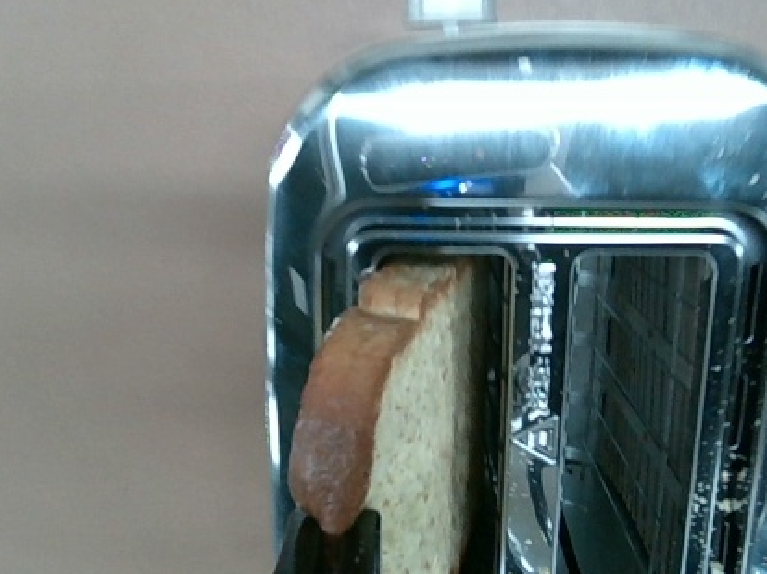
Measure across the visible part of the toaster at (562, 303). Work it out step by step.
Physical size ≈ 15.9 cm
Opposite edges: (466, 573), (661, 31)
Size in the image = √((661 - 466)² + (573 - 31)²) = 576 px
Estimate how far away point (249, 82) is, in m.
0.359
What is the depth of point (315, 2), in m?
0.347
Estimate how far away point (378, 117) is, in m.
0.181
